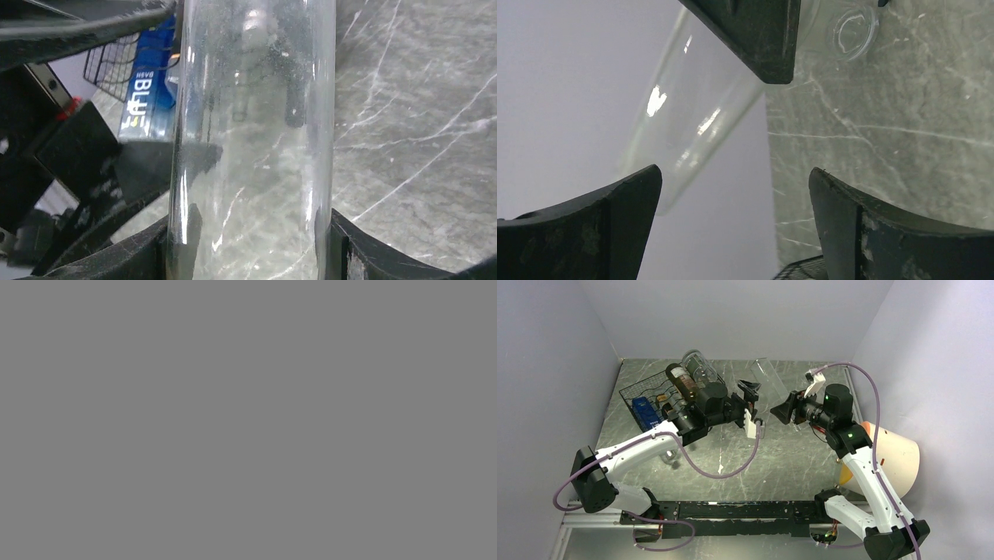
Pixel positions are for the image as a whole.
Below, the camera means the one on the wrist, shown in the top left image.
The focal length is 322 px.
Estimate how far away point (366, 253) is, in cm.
8.9
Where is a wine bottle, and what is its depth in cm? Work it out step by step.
Position in the image: (251, 144)
Opposite edges: (173, 168), (331, 177)
Size in pixels = √((331 - 173)² + (177 - 168)²) = 158 px
True size ≈ 6.0 cm
Depth = focal length · true size / size in pixels = 322 · 6.0 / 158 = 12.2 cm
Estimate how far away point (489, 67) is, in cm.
39.9
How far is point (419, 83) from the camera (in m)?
0.431
